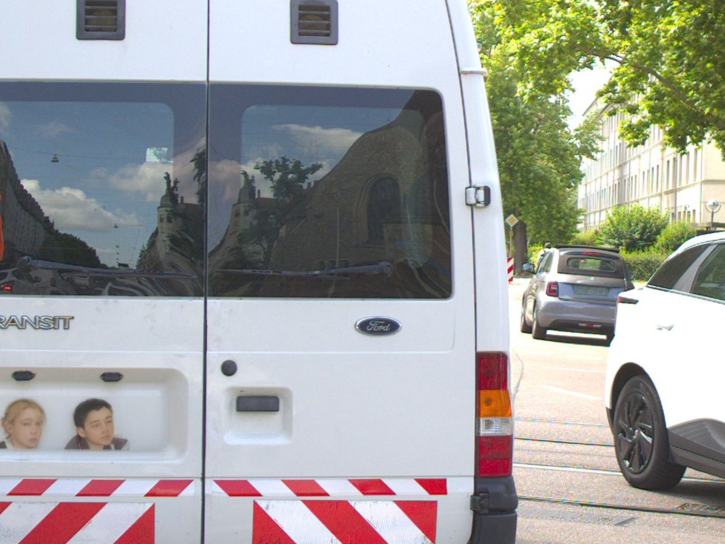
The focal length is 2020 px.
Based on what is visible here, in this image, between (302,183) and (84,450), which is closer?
(84,450)

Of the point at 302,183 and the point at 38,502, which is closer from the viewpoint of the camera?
the point at 38,502

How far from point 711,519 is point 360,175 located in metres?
3.38

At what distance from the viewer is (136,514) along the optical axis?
19.3ft

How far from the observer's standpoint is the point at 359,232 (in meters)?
8.57

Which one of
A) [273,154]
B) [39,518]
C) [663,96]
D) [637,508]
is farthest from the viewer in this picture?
[663,96]

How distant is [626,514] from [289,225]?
10.1 feet

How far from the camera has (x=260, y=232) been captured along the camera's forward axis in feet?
27.9

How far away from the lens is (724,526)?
33.6 ft

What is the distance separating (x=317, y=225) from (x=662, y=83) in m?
57.9

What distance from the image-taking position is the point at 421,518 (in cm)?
598

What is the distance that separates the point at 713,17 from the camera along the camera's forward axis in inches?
2194

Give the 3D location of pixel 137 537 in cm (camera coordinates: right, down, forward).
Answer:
(-66, 77, 592)

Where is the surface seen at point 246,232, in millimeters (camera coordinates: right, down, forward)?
(-487, -165, 8513)

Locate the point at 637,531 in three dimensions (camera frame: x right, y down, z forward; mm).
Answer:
(1353, 1266, 9976)

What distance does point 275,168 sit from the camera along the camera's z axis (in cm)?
840

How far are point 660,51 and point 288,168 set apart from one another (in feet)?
167

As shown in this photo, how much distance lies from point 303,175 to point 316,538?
2745mm

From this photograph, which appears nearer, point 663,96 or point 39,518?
point 39,518

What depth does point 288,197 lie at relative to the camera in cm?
848

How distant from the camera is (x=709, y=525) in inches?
404

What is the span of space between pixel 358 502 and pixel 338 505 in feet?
0.22

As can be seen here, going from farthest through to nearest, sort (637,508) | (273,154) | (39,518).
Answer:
(637,508)
(273,154)
(39,518)
